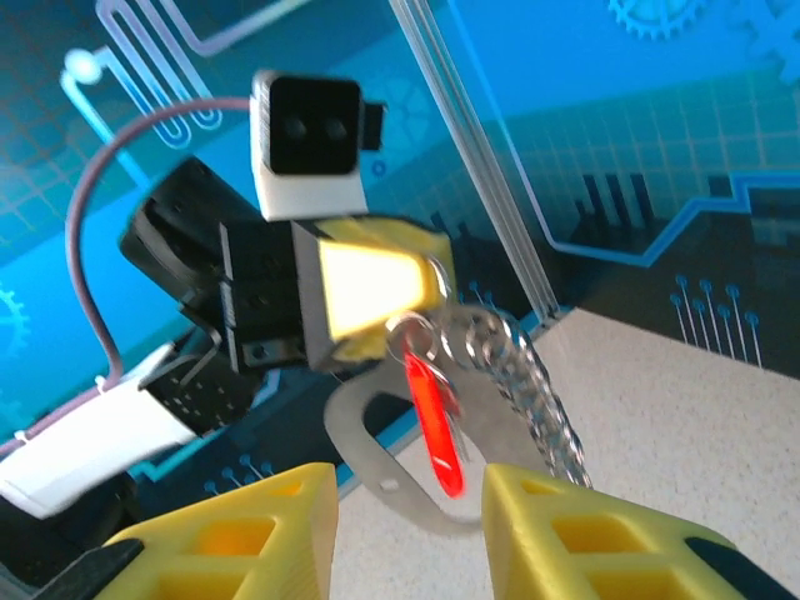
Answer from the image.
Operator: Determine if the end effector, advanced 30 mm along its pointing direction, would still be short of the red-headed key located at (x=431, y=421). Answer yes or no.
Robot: yes
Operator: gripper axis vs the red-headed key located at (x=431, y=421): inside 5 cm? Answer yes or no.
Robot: yes
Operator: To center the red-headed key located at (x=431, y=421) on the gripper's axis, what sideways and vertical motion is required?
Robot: right by 8 mm and down by 29 mm
